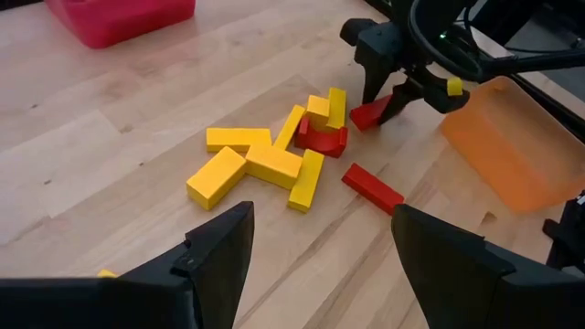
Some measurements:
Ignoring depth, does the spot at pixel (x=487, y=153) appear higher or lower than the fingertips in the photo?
higher
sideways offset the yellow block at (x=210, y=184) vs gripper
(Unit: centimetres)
9.5 to the left
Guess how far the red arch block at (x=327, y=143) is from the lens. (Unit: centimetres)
37.9
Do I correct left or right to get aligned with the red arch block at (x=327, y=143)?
right
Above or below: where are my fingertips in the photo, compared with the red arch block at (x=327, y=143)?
below
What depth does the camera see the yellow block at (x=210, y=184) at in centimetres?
29.7
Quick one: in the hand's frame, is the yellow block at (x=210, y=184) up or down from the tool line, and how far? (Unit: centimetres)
6.2 down
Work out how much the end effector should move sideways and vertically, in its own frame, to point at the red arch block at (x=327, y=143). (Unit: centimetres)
3.0 to the right; 4.5 down
